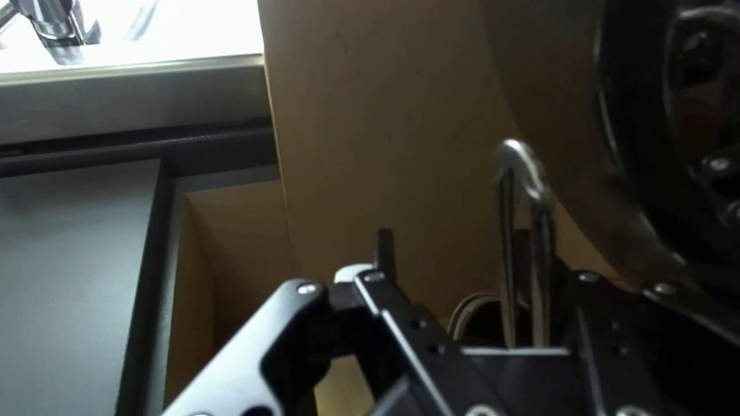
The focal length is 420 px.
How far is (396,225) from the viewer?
33.6cm

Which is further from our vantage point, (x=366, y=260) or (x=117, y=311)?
(x=366, y=260)

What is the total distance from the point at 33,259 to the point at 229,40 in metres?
0.172

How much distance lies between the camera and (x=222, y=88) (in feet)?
0.899

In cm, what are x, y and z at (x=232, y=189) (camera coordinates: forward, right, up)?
(29.7, -9.9, 1.4)

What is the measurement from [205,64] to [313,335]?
0.215 meters

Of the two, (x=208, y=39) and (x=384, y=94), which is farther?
(x=208, y=39)

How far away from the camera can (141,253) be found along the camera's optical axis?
0.224 metres

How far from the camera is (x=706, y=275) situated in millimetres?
126

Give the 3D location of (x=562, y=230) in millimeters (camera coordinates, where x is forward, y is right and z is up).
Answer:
(312, 139, -15)

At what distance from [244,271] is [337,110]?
0.166 m

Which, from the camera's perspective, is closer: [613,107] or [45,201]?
[613,107]

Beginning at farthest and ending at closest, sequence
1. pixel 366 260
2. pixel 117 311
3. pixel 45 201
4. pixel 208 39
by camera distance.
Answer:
pixel 366 260 → pixel 208 39 → pixel 45 201 → pixel 117 311

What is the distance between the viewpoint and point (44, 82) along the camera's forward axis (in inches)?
9.63

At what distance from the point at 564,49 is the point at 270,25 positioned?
0.148 m

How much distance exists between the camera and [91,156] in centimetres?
27.4

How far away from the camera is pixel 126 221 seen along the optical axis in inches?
9.51

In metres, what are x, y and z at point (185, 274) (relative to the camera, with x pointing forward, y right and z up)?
(0.256, -0.113, -0.039)

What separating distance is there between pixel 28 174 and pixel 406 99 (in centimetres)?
24.4

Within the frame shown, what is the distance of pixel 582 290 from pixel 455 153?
198mm

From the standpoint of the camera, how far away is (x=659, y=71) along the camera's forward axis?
114mm

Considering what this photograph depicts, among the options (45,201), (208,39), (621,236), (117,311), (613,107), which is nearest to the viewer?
(613,107)

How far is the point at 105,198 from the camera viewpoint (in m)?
0.256
